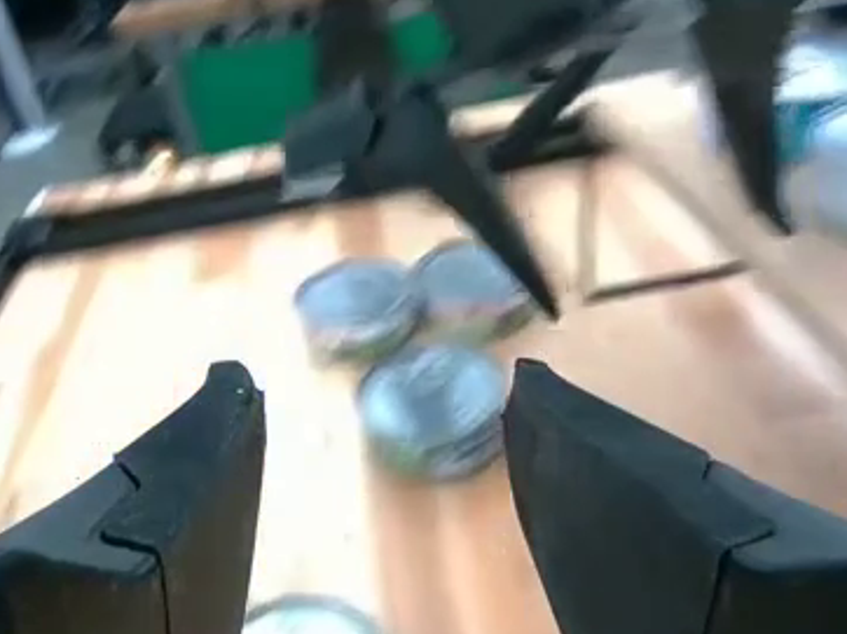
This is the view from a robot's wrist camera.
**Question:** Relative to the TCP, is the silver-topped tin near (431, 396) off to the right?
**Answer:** Yes

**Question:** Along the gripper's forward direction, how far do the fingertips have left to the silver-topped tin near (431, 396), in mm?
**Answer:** About 290 mm

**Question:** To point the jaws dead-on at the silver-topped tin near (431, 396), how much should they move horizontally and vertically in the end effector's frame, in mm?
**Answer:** 58 mm to the right and 161 mm down

